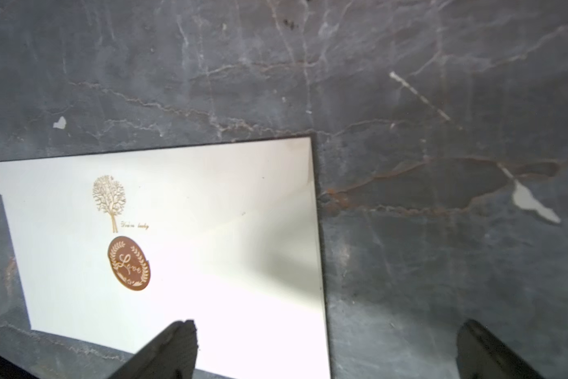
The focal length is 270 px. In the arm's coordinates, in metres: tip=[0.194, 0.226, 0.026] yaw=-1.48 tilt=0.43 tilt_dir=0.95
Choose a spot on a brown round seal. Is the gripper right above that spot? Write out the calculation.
Brown round seal: at (130, 264)
Where the gripper would land: (342, 300)
Offset right in the image ≈ -0.122 m
Offset up in the image ≈ -0.005 m (measured in the arm's xy plane; from this camera angle, the point appears above the landing spot)
Image right, in the arm's axes = (cos(yaw), sin(yaw)) = (cos(-1.48), sin(-1.48)) = (0.091, -0.996)
Image up, in the arm's axes = (-sin(yaw), cos(yaw)) = (0.996, 0.091)
Move = offset right × image right + offset up × image up = -0.122 × (0.091, -0.996) + (-0.005) × (0.996, 0.091) = (-0.016, 0.121) m
New position = tip + move = (0.194, 0.226) + (-0.016, 0.121) = (0.178, 0.347) m
Length of the move = √((-0.016)² + 0.121²) = 0.122 m
Lined up (within 0.02 m)? 0.122 ≥ 0.02, so no
